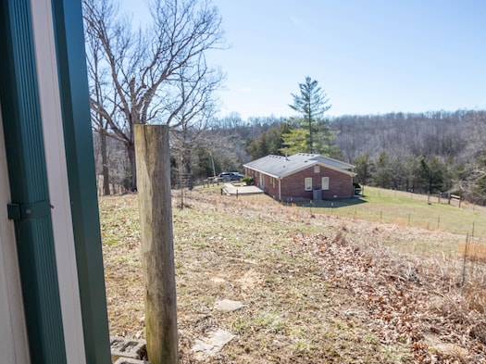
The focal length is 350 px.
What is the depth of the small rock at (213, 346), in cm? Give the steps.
Endpoints: (194, 357), (233, 334)
True size ~ 40.7 cm
Size in the image = sqrt((233 - 194)**2 + (357 - 334)**2) = 45 px
Depth = focal length * true size / size in the image = 350 * 40.7 / 45 = 316.6 cm
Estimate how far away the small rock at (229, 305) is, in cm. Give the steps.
Endpoints: (215, 302), (243, 306)
True size ~ 31.7 cm
Size in the image = sqrt((243 - 215)**2 + (306 - 302)**2) = 28 px
Depth = focal length * true size / size in the image = 350 * 31.7 / 28 = 396.2 cm
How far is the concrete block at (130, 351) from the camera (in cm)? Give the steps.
Endpoints: (110, 349), (146, 349)
True size ~ 27.7 cm
Size in the image = 146 - 110 = 36 px
Depth = focal length * true size / size in the image = 350 * 27.7 / 36 = 269.3 cm
